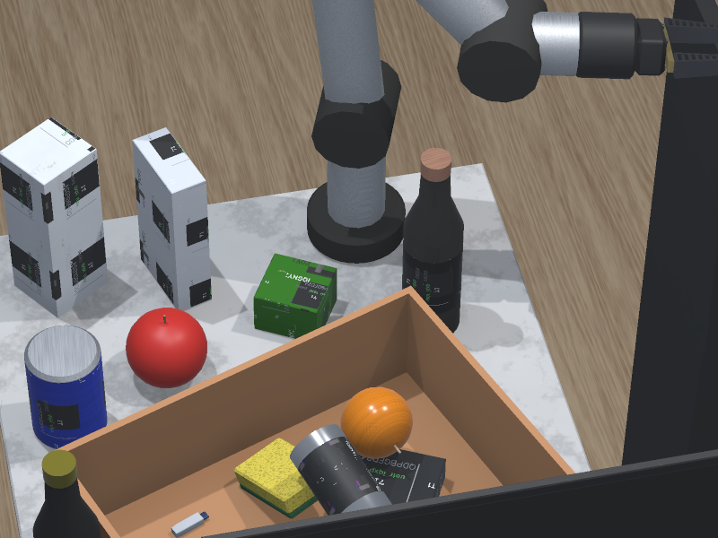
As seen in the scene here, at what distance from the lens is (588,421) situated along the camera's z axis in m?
3.982

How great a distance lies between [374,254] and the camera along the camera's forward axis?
2.959 meters

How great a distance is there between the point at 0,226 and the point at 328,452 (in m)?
1.687

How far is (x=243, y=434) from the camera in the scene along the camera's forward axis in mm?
2775

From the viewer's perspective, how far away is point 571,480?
2.194 metres

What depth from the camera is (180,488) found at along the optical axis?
2757 mm

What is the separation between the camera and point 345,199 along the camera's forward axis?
9.608ft

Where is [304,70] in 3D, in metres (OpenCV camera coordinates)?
(-0.086, -0.313, 4.477)

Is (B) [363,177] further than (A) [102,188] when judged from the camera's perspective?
No

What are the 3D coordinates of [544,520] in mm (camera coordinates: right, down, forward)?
(145, 197, 2221)

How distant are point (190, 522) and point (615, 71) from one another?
1.945 ft

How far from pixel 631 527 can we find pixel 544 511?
84 mm

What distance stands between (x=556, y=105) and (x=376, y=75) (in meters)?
1.635

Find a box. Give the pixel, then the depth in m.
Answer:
[172,219], 2.819 m

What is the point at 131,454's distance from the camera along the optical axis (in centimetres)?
269.5

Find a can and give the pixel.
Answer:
(65, 385)

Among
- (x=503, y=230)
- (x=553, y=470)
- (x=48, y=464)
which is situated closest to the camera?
(x=48, y=464)

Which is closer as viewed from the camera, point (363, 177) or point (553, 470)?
point (553, 470)

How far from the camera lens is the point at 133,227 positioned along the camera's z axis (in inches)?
118.25
